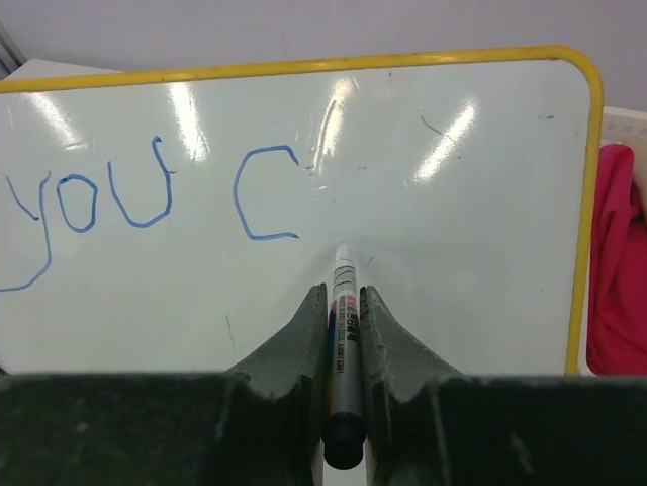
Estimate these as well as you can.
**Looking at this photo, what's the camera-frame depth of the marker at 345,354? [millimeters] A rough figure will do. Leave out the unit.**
107

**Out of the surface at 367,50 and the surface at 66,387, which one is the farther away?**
surface at 367,50

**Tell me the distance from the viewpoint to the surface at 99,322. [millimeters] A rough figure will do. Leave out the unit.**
261

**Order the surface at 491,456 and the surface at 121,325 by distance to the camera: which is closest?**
surface at 491,456

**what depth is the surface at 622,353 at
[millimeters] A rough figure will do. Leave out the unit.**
292

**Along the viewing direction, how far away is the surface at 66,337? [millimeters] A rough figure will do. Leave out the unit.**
266

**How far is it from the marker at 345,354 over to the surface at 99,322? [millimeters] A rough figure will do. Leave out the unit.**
206

